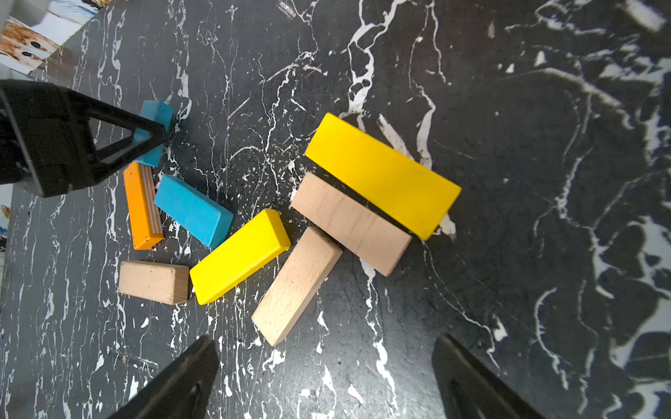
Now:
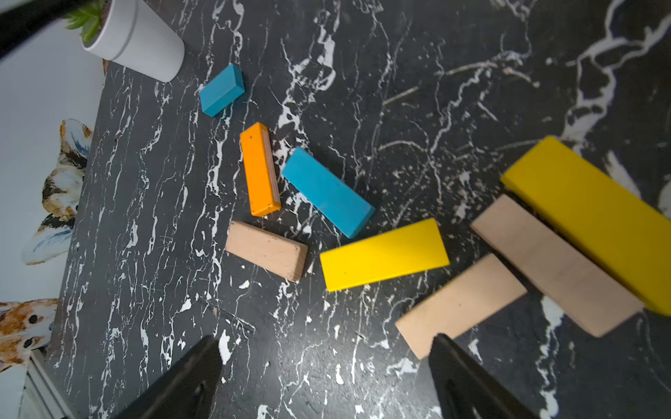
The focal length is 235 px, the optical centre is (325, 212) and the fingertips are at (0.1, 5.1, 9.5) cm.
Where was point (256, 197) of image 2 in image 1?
[137, 232]
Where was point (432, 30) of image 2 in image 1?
[252, 47]
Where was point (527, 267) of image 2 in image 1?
[331, 230]
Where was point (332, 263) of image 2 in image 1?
[198, 275]
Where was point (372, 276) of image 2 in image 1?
[231, 277]
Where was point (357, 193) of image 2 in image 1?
[218, 204]
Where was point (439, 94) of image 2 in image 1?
[264, 99]
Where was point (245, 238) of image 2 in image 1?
[132, 274]
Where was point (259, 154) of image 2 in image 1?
[138, 189]
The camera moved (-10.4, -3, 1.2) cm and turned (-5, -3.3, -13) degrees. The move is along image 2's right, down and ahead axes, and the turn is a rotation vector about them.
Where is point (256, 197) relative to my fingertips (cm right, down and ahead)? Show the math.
In image 1: (137, 232)
Lens distortion: small
Corrected for the turn = (137, 232) rotated by (5, 3.3, 13) degrees = (160, 172)
Shift in x = 160 − 256 = -96 px
Pixels from centre = 160 − 325 = -165 px
Depth = (focal length × move right − pixels from centre × move ahead) / shift = (235 × (-10.4) − (-165) × 1.2) / (-96) = (-2444 − (-198)) / (-96) = -2246 / (-96) = 23.4 cm
Right of the camera ≈ -6.9 cm
Down from the camera ≈ -1.3 cm
Offset = (right, down, depth) − fingertips = (-6.9, -1.3, 23.4) − (0.1, 5.1, 9.5) = (-7.0, -6.4, 13.9) cm
Between the fingers? no
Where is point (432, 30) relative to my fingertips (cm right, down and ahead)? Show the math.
In image 1: (252, 47)
Lens distortion: small
Corrected for the turn = (252, 47) rotated by (5, 3.3, 13) degrees = (305, 5)
Shift in x = 305 − 432 = -127 px
Pixels from centre = 305 − 325 = -20 px
Depth = (focal length × move right − pixels from centre × move ahead) / shift = (235 × (-10.4) − (-20) × 1.2) / (-127) = (-2444 − (-24)) / (-127) = -2420 / (-127) = 19.1 cm
Right of the camera ≈ 8.7 cm
Down from the camera ≈ -13.8 cm
Offset = (right, down, depth) − fingertips = (8.7, -13.8, 19.1) − (0.1, 5.1, 9.5) = (8.6, -18.9, 9.6) cm
Between the fingers? no
